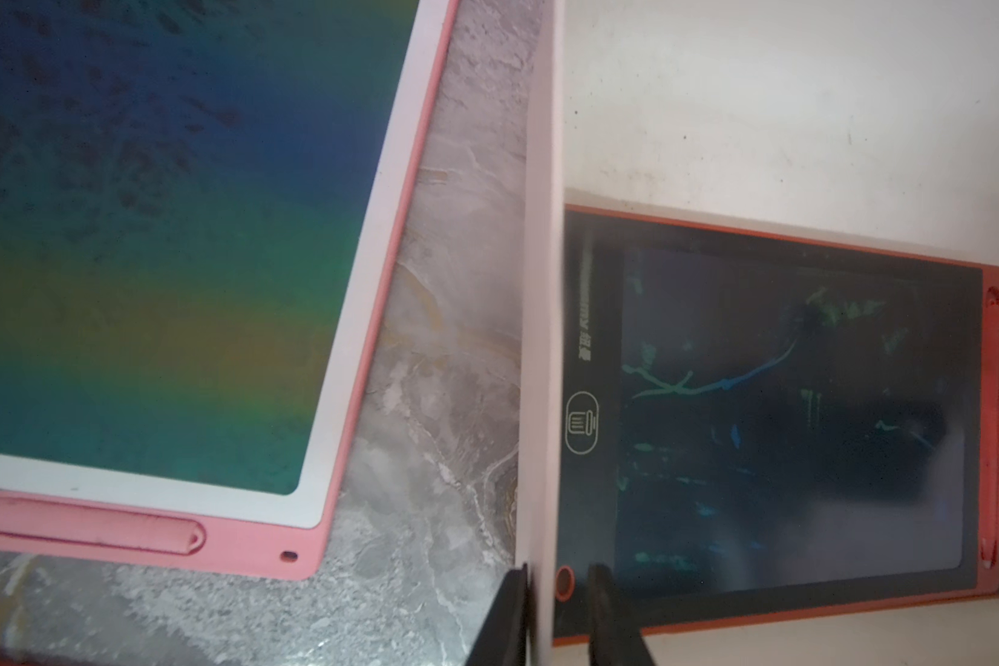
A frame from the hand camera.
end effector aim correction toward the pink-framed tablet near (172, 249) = left 0.12 metres, then up 0.06 metres
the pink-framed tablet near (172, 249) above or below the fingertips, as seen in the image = above
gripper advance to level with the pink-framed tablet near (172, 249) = 0.06 metres
